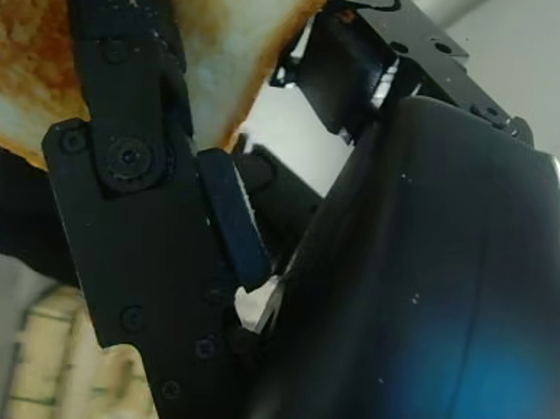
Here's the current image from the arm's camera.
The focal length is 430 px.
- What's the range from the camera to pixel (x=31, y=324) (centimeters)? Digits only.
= 203.7
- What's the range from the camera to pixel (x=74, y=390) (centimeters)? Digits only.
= 203.6
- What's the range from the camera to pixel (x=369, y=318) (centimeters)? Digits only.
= 5.7
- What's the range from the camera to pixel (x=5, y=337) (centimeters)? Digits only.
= 195.6
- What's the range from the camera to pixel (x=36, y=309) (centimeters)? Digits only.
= 205.1
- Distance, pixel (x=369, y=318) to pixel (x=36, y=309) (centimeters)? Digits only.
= 236.0
